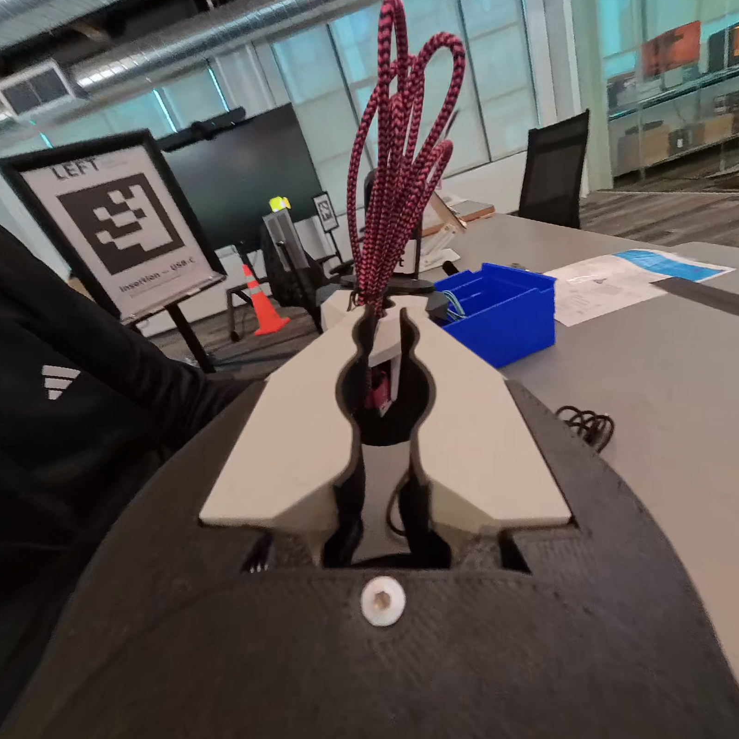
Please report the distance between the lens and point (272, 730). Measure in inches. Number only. 1.7
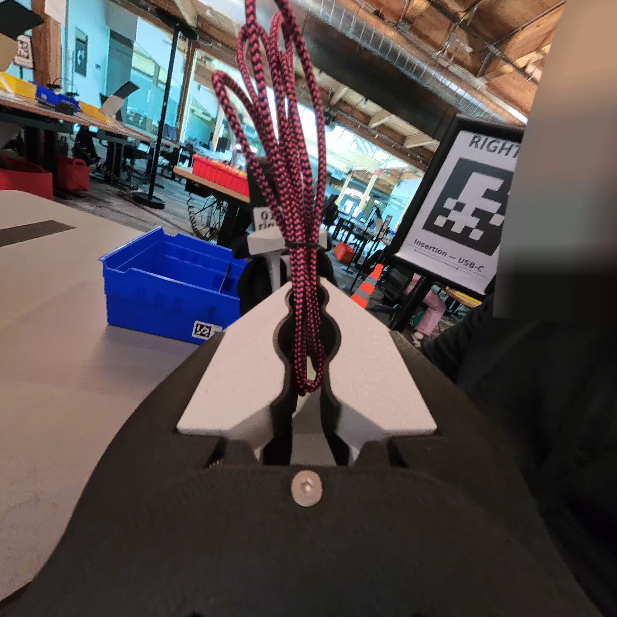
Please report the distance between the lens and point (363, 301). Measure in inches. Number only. 75.4
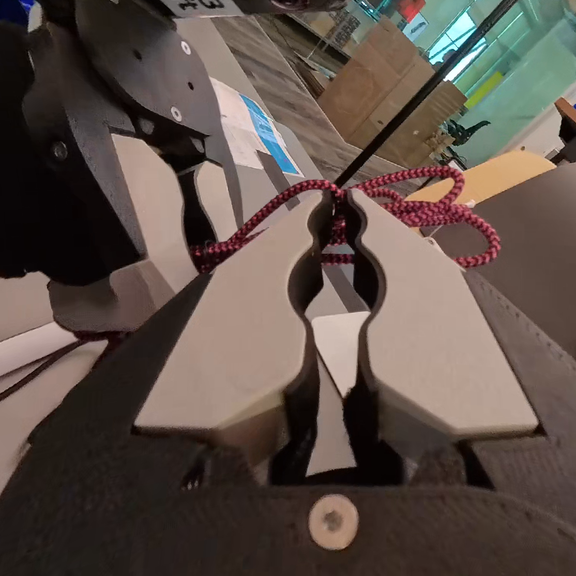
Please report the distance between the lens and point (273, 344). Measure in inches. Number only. 3.2
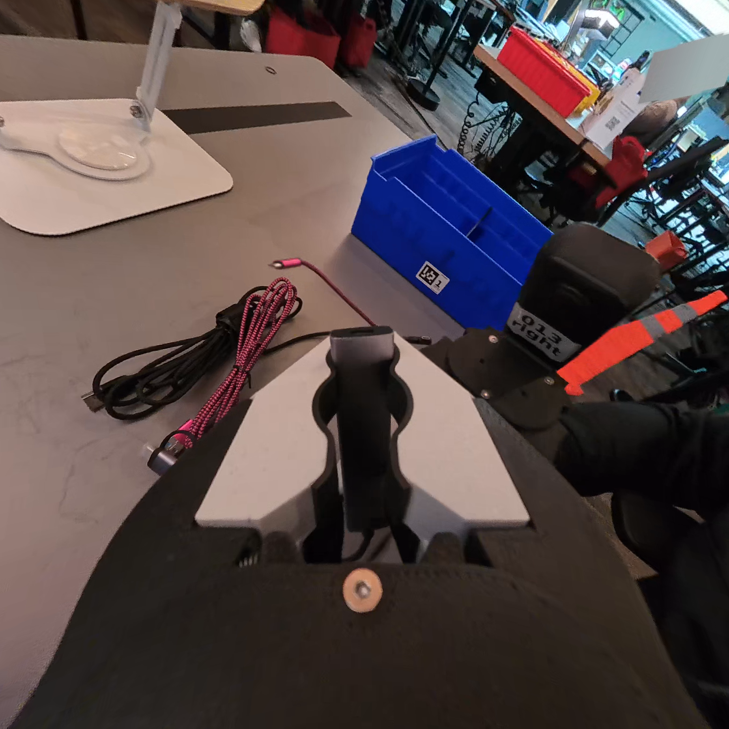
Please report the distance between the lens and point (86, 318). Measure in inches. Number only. 10.0
